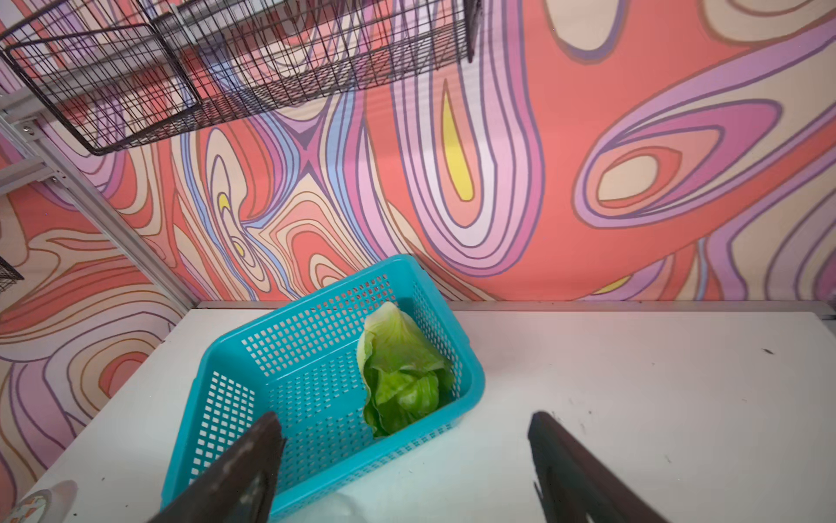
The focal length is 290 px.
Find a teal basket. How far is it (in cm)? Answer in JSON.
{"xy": [283, 365], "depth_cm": 49.8}
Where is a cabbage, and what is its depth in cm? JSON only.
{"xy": [405, 369], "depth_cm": 32.8}
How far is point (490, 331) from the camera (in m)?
0.47
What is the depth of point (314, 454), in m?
0.40
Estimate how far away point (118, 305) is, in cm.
64.3
